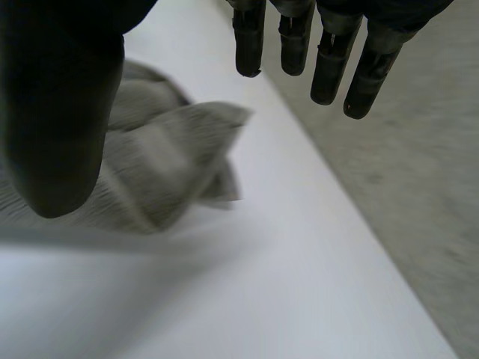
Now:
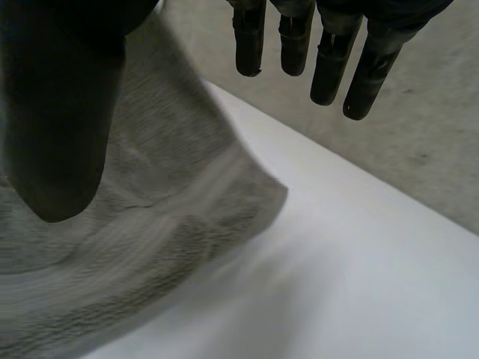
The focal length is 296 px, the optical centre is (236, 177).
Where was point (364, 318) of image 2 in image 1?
[271, 268]
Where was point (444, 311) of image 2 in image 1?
[327, 284]
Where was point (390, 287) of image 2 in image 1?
[299, 256]
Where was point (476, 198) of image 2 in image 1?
[396, 223]
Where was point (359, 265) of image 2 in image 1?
[286, 234]
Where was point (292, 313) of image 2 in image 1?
[224, 245]
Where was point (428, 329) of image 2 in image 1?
[309, 290]
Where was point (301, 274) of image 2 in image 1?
[242, 223]
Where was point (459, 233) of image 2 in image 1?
[372, 243]
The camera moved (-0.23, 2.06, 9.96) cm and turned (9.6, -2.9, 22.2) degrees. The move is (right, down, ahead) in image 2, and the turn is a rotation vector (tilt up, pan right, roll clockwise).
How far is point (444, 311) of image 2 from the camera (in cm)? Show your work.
Same point in image 1: (327, 284)
Lens distortion: small
With the camera's turn undone = (327, 284) rotated by (-9.6, 2.9, -22.2) degrees = (397, 295)
Disparity in x = 397 − 444 = -47 px
Pixels from centre = 397 − 236 = 161 px
Depth = (focal length × move right − pixels from centre × move ahead) ÷ disparity = (296 × (-0.23) − 161 × 9.96) ÷ (-47) = (-68.08 − 1603.56) ÷ (-47) = -1671.64 ÷ (-47) = 35.6 cm
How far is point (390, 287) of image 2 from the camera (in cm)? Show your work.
Same point in image 1: (299, 256)
Lens distortion: small
With the camera's turn undone = (299, 256) rotated by (-9.6, 2.9, -22.2) degrees = (355, 277)
Disparity in x = 355 − 390 = -35 px
Pixels from centre = 355 − 236 = 119 px
Depth = (focal length × move right − pixels from centre × move ahead) ÷ disparity = (296 × (-0.23) − 119 × 9.96) ÷ (-35) = (-68.08 − 1185.24) ÷ (-35) = -1253.32 ÷ (-35) = 35.8 cm
